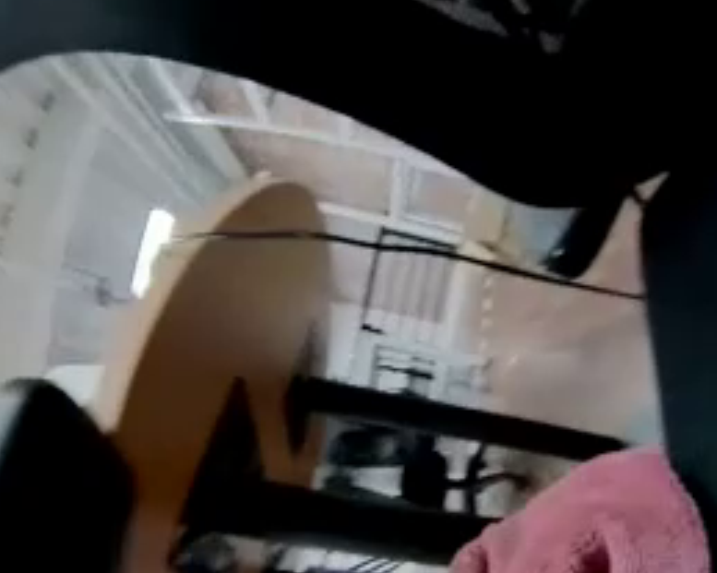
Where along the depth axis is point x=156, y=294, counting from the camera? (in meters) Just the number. 0.328
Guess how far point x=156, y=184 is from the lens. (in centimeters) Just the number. 393.4
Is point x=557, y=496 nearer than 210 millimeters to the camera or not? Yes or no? yes
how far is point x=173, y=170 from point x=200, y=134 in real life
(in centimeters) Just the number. 41.2
